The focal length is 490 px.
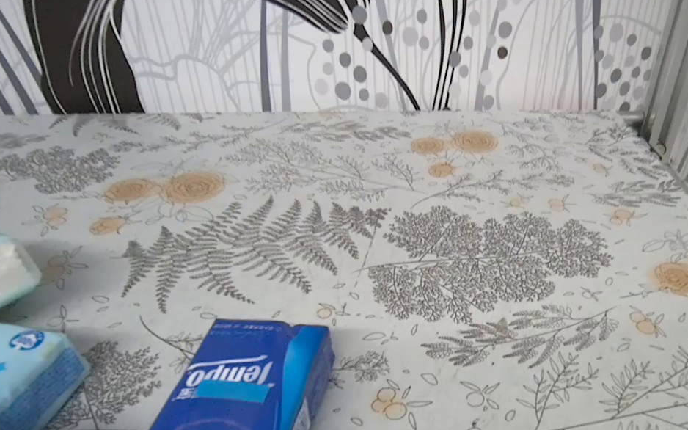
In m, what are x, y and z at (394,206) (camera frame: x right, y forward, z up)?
(0.037, 0.349, 0.005)

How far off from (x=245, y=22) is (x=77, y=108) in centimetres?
16.8

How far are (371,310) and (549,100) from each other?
33.8 centimetres

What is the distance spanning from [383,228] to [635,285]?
16.2 cm

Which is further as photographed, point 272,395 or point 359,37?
point 359,37

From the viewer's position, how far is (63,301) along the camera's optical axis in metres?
0.30

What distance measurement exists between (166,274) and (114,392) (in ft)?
0.25

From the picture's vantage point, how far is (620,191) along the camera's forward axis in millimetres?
342

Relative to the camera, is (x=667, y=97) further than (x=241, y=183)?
Yes

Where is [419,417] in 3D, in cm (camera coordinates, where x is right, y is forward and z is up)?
(3.3, 21.2, -8.5)

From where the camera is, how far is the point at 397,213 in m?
0.34

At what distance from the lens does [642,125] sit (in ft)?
1.51

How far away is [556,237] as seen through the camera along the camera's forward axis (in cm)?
30.5

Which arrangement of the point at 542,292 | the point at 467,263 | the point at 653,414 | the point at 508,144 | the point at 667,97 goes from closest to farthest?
the point at 653,414, the point at 542,292, the point at 467,263, the point at 508,144, the point at 667,97

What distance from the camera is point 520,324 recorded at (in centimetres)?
24.7

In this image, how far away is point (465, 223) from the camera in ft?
1.07

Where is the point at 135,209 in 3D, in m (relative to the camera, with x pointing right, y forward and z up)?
(-0.129, 0.371, 0.000)

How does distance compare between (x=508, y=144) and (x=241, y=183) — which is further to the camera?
(x=508, y=144)

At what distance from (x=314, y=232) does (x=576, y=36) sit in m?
0.33

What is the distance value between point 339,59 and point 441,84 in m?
0.10

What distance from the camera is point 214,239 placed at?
33.7 centimetres

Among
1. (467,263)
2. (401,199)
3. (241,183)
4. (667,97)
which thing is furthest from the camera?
(667,97)

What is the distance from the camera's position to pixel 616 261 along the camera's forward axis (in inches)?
10.98
